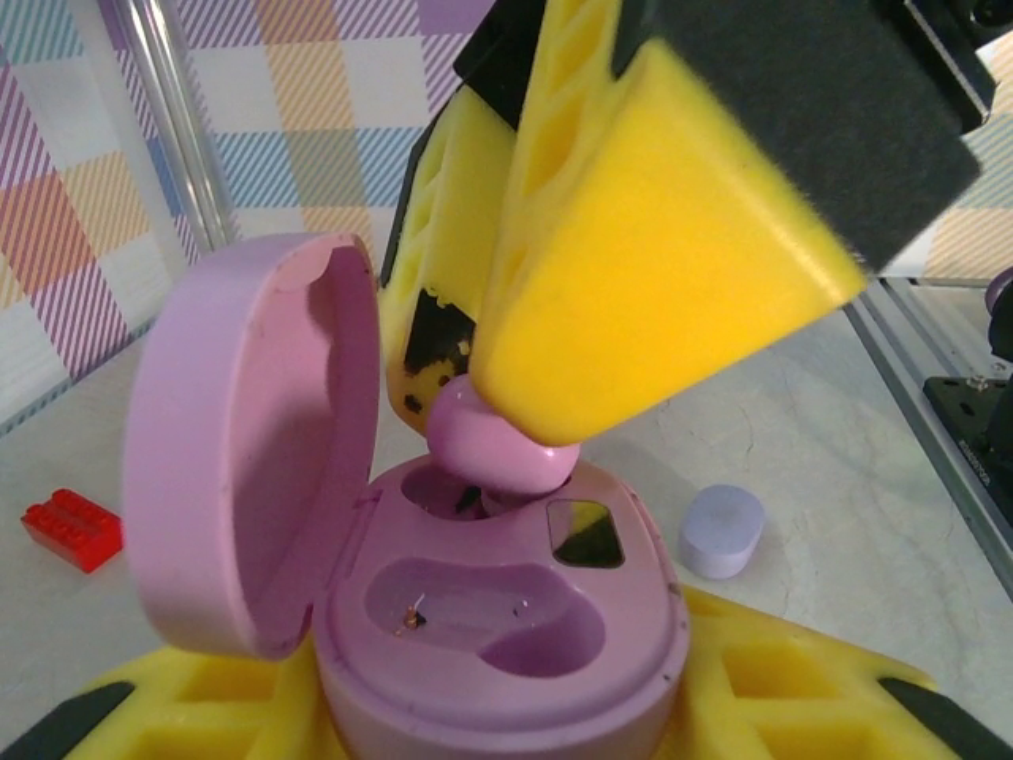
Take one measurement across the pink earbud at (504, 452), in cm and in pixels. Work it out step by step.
Real span ≈ 2.0 cm
Opposite edges: (433, 408), (559, 486)
Span in pixels = √((559 − 433)² + (486 − 408)²) = 148 px
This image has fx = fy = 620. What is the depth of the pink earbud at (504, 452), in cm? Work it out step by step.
Distance from the camera = focal length × real span ÷ span in pixels = 620 × 2.0 ÷ 148 = 8.4 cm
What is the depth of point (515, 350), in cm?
6.6
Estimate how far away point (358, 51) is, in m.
0.647
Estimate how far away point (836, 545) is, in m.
0.363
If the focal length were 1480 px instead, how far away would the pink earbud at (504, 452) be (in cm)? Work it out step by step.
Distance from the camera = focal length × real span ÷ span in pixels = 1480 × 2.0 ÷ 148 = 20.0 cm
